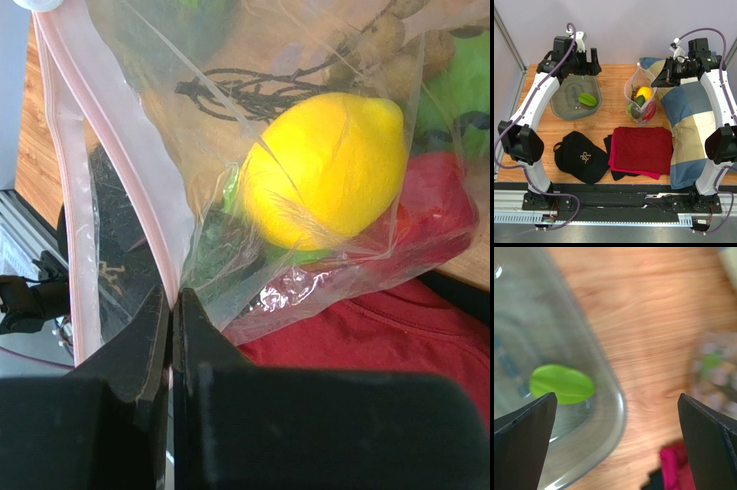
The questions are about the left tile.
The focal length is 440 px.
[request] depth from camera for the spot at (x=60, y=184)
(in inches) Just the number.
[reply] 27.2
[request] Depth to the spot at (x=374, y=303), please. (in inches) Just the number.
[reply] 14.4
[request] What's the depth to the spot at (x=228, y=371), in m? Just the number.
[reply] 0.035
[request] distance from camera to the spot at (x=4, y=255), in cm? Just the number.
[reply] 87.5
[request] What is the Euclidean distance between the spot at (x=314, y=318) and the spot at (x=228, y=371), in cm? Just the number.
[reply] 36.5
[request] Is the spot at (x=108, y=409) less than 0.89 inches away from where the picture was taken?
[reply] no
